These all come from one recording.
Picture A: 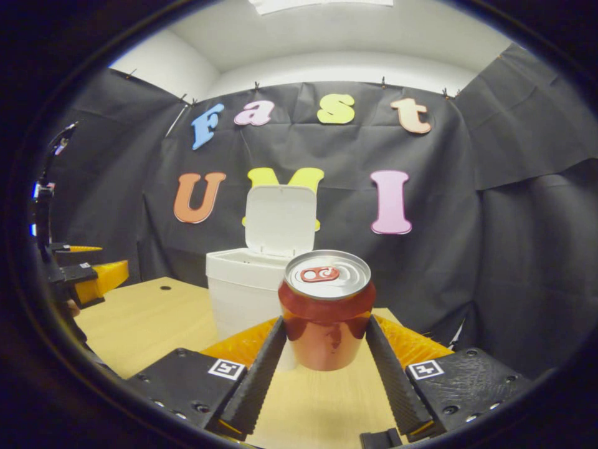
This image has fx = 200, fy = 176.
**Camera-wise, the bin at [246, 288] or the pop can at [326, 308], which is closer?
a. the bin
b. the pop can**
b.

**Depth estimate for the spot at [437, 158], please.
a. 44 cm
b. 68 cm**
b.

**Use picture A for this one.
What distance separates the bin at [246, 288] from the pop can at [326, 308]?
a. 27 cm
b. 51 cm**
a.

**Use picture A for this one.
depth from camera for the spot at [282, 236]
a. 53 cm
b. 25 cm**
a.

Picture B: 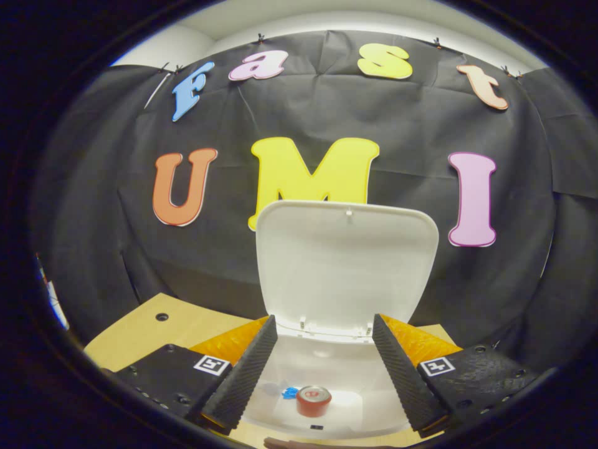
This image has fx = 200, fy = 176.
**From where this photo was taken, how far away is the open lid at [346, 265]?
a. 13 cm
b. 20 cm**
b.

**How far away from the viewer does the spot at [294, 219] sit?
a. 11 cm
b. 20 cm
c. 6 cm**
b.

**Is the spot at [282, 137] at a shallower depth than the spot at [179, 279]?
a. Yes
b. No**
a.

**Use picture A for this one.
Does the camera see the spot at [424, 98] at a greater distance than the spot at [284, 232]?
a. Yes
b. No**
a.

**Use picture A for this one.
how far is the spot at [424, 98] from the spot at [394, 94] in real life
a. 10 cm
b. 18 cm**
b.

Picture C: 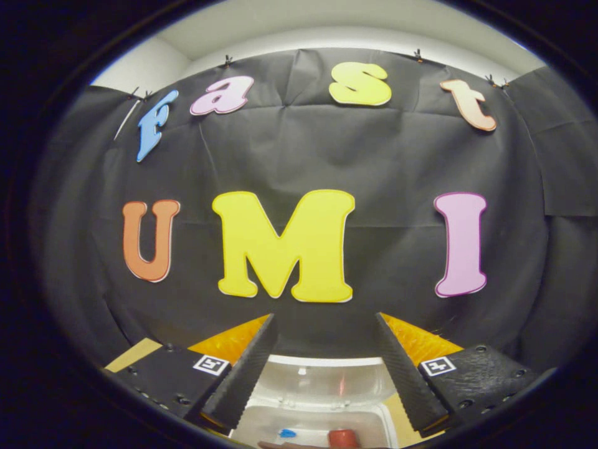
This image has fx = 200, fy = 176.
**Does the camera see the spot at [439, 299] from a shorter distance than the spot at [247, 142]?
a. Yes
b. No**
a.

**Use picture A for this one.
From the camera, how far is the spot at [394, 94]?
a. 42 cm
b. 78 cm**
b.

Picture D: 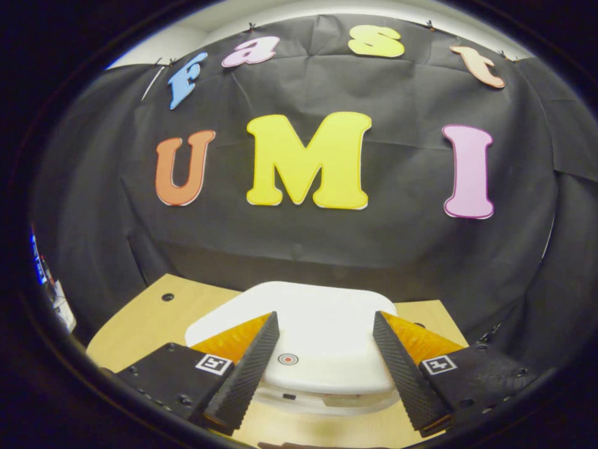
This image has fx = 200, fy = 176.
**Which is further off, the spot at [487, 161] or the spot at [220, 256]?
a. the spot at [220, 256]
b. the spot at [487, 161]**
a.

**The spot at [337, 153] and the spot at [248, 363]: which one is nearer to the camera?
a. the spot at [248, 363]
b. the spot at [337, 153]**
a.

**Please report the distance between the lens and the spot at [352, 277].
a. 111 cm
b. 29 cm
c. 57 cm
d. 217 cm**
c.

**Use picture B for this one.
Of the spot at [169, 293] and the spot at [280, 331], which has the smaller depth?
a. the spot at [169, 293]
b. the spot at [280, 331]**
b.

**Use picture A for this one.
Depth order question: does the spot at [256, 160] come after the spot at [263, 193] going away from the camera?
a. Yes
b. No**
a.

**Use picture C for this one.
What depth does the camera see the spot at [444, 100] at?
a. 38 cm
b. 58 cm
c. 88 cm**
a.

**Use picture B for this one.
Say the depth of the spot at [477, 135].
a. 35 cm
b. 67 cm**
a.

